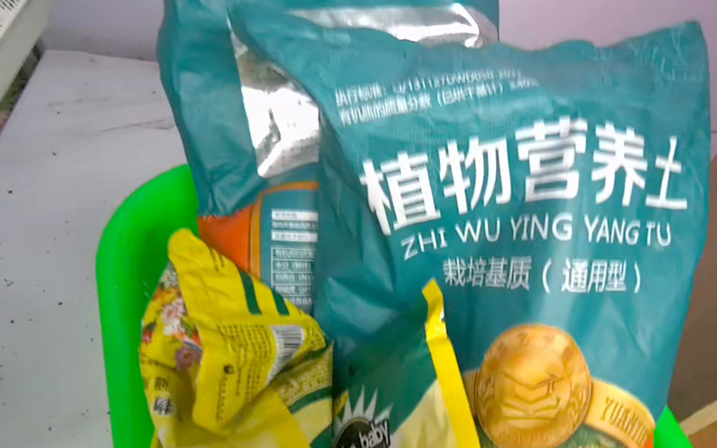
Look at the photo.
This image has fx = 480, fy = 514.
**Give me the range from the camera to point 403,146. Report lengths in inches.**
about 7.8 in

**Answer this for the image: point 18,290 closer to the camera than point 545,257?**
nope

**Tell me how much more distant point 116,73 is than point 313,334. Report lengths in inches.**
about 13.0 in

**What's the distance between point 545,257 and point 116,73, in inches?**
about 20.3 in

**Determine whether point 491,418 is positioned at a distance of less than 20 in from the camera.**
yep

